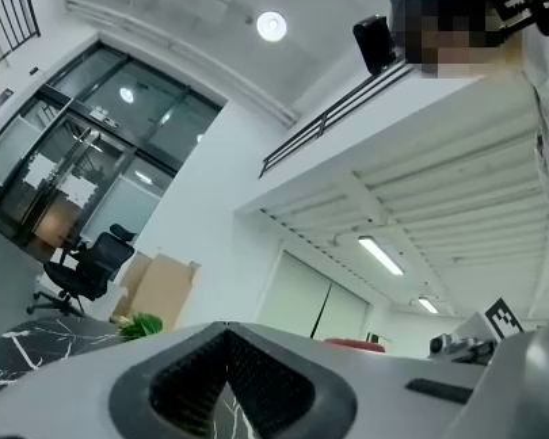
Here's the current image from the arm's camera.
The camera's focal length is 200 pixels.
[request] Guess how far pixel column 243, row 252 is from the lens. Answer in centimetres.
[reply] 354.2 centimetres or so.
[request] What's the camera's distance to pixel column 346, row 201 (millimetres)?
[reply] I'd estimate 2776 millimetres.
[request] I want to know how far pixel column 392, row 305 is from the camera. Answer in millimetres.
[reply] Pixel column 392, row 305 sits about 5866 millimetres away.
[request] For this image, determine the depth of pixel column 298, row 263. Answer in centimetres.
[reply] The depth is 444.6 centimetres.
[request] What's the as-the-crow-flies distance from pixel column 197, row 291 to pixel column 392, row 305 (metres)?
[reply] Around 5.849 metres.
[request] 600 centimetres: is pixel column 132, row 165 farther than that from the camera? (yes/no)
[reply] No
